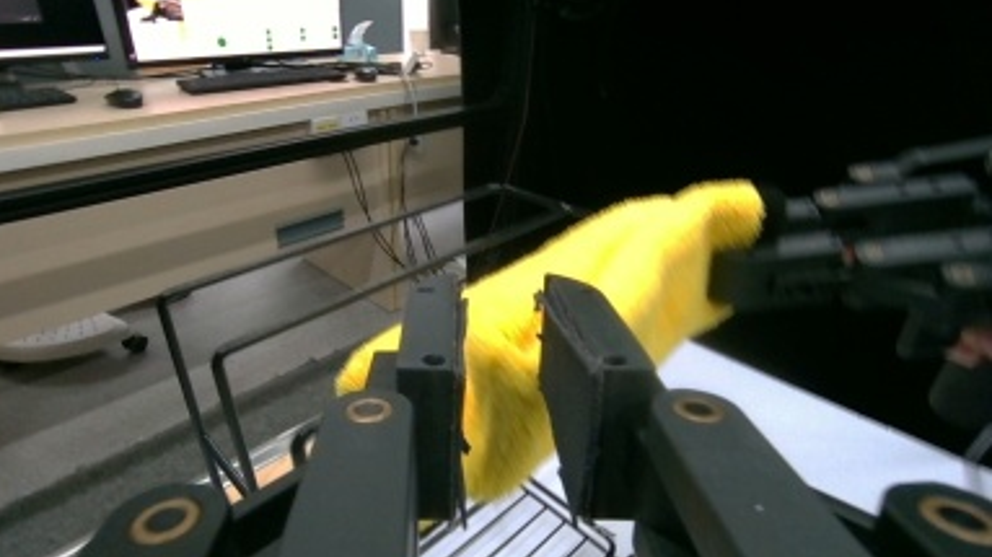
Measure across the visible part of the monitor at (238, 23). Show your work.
Real size ≈ 58.6 cm
Edges: (120, 23), (340, 23)
Apparent size = 340 - 120 = 220 px
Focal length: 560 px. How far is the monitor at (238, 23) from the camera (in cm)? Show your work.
Depth = focal length × real size / apparent size = 560 × 58.6 / 220 = 149.2 cm
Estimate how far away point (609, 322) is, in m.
0.09
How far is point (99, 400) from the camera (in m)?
1.49
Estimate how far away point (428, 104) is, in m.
1.64
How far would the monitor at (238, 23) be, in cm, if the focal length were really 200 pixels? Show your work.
Depth = focal length × real size / apparent size = 200 × 58.6 / 220 = 53.3 cm
